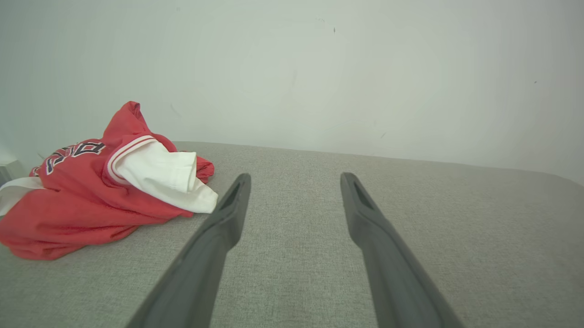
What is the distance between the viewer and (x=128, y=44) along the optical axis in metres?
0.542

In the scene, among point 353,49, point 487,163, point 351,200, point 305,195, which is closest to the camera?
point 351,200

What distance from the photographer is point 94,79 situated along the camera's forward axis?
0.574 m

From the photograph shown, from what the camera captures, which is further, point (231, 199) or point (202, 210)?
point (202, 210)

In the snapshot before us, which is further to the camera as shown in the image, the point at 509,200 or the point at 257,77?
the point at 257,77

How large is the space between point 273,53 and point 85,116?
56.6cm

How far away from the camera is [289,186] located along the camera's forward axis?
0.343 metres

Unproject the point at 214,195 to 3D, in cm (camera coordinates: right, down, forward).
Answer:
(-10.1, 4.2, 28.6)

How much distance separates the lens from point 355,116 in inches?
24.53

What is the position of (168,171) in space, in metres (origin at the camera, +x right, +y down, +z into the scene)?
(-0.134, 0.009, 0.238)

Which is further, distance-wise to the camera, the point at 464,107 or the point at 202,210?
the point at 464,107

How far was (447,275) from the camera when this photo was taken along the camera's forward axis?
22.4 cm

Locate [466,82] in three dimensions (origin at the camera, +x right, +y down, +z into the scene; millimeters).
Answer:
(468, -221, 580)

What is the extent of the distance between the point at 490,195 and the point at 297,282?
0.377 metres

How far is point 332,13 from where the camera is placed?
20.44 inches

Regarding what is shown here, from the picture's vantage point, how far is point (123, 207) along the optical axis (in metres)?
0.227

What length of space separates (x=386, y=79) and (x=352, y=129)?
0.514 feet

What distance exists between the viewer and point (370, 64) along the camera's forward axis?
565mm

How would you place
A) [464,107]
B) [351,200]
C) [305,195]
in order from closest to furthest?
[351,200] < [305,195] < [464,107]

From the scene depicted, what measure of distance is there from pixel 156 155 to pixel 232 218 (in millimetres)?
213

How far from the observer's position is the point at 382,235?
0.233 feet

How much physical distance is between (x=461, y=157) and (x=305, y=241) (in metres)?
0.671

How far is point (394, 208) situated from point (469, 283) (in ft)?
0.391
